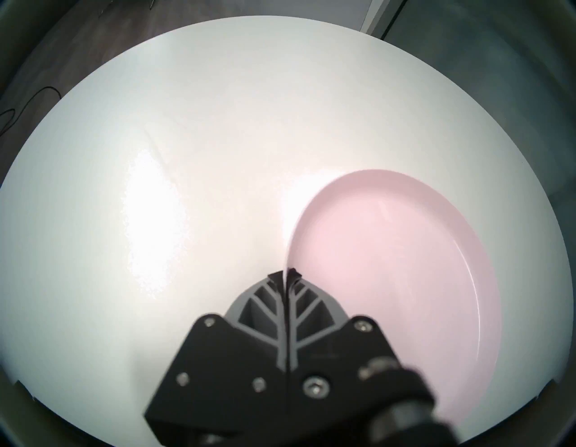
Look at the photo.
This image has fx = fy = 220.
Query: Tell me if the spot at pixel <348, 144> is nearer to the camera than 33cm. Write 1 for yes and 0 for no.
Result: 1
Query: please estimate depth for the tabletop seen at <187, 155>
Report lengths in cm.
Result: Its depth is about 14.8cm.
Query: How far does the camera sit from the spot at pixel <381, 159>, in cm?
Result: Roughly 20.3cm.
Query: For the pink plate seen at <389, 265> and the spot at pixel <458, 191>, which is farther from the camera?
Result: The spot at pixel <458, 191> is deeper.
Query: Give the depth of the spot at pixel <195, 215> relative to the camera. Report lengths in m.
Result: Somewhere near 0.131m.
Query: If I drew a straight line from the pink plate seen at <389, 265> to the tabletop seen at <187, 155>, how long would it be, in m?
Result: Around 0.163m.
